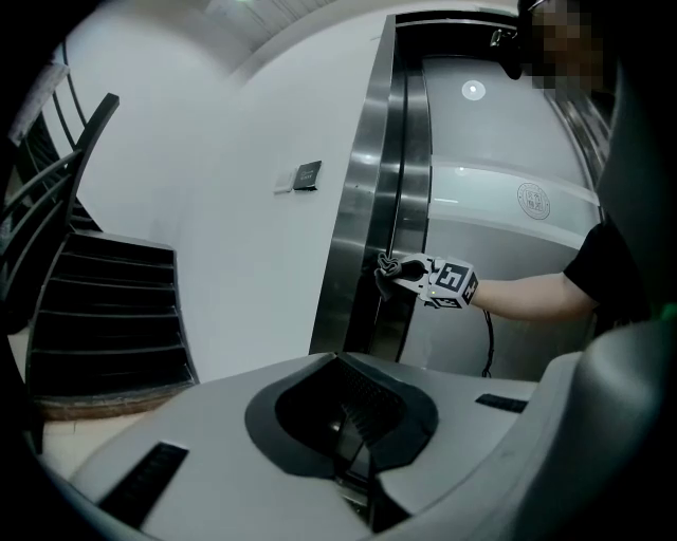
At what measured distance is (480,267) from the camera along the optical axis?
0.348m

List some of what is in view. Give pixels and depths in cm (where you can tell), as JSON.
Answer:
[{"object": "round emblem", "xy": [533, 201]}, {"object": "wall switch", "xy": [308, 176], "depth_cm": 42.6}]

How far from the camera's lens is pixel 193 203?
1.115 meters

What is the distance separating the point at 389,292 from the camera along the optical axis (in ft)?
1.318

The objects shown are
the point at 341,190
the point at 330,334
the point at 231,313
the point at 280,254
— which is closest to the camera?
the point at 330,334

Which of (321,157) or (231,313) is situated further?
(231,313)

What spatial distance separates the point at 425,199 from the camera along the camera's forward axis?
1.416ft

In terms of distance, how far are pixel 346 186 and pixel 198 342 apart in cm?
116.9

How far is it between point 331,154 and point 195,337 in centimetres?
125.4

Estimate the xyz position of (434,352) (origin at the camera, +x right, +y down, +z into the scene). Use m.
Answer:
(0.274, 0.247, 0.381)

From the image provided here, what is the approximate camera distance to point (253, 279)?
0.498 metres

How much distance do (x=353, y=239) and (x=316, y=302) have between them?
171mm

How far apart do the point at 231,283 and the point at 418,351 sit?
0.701m

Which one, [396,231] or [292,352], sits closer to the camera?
[292,352]

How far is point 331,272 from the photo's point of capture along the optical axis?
1.051 feet

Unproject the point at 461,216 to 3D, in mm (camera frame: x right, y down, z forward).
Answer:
(357, -143, 382)

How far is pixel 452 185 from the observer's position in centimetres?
39.9

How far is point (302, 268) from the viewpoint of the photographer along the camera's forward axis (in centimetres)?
40.1
